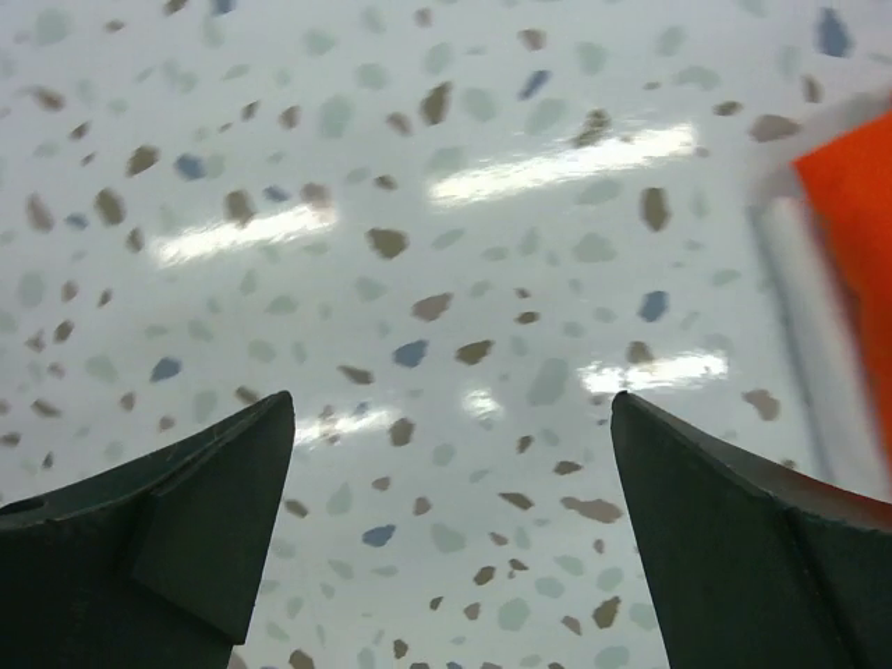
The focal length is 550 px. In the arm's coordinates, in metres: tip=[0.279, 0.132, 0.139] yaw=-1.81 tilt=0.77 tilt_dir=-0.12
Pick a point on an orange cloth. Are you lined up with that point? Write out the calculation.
Orange cloth: pixel (846, 174)
Spot straight below the gripper: (484, 350)
Gap right in the picture: about 0.141 m
Gap up in the picture: about 0.076 m
Picture right, in the arm's axes = (cos(yaw), sin(yaw)) = (cos(-1.81), sin(-1.81)) = (-0.237, -0.972)
Picture up, in the arm's axes = (-sin(yaw), cos(yaw)) = (0.972, -0.237)
Move = gap right * picture right + gap up * picture up = 0.141 * (-0.237, -0.972) + 0.076 * (0.972, -0.237) = (0.040, -0.155) m
Goal = tip + move = (0.279, 0.132) + (0.040, -0.155) = (0.319, -0.023) m
Length of the move = sqrt(0.040^2 + (-0.155)^2) = 0.160 m
Lined up (within 0.02 m)? 0.160 >= 0.02, so no
